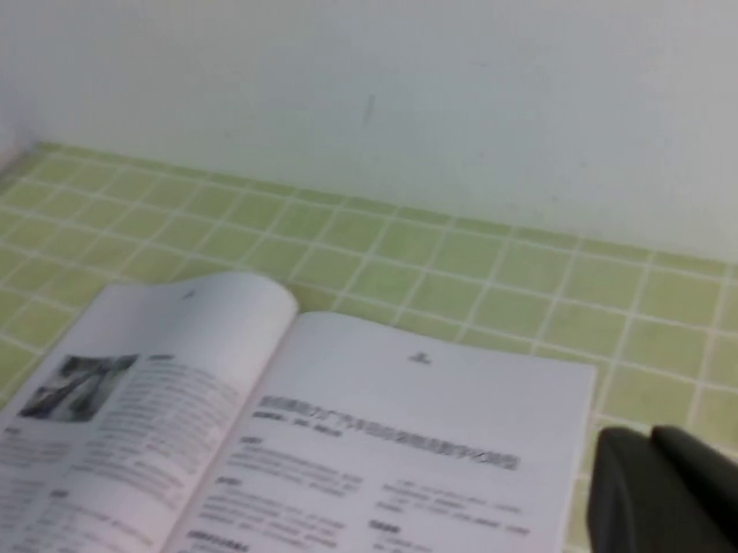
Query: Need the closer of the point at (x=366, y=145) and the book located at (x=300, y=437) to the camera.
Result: The book located at (x=300, y=437) is the nearer one.
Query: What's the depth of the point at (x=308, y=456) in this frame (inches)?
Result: Approximately 16.3 inches.
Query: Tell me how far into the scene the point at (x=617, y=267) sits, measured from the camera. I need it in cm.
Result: The point at (x=617, y=267) sits about 47.8 centimetres away.
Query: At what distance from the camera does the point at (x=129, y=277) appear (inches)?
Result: Estimated at 21.9 inches.
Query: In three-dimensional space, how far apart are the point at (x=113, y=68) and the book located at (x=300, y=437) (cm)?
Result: About 38.2 centimetres apart.
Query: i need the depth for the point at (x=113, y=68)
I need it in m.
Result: That's 0.611 metres.
